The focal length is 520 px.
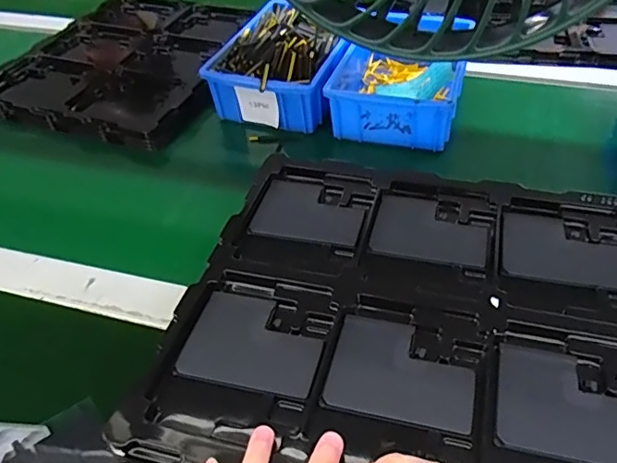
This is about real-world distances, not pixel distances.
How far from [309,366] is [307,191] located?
0.178 metres

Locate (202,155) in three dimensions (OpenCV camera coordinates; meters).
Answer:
(-0.124, -0.089, 0.625)

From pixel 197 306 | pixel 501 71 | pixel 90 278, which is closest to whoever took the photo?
pixel 197 306

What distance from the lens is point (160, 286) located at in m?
0.452

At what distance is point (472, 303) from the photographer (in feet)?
1.145

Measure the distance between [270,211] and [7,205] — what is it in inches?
28.80

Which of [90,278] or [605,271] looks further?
[90,278]

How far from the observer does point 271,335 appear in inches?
13.88

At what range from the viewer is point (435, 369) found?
322 millimetres

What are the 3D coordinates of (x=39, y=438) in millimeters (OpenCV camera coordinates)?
(-178, 138, 358)

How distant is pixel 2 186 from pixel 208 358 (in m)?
0.779

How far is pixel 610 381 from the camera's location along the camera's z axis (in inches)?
12.01

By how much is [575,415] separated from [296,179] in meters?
0.292

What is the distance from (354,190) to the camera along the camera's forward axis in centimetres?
45.1

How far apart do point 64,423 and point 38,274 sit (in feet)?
0.502

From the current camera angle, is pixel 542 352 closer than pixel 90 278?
Yes

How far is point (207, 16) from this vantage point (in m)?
0.814

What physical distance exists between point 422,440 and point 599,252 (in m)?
0.209

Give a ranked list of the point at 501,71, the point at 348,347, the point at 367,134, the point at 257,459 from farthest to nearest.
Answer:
the point at 501,71
the point at 367,134
the point at 348,347
the point at 257,459

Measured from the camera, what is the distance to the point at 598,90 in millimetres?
615

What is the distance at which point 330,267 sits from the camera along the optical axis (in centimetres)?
38.9

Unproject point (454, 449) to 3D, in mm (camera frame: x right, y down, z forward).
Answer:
(84, 125, 289)
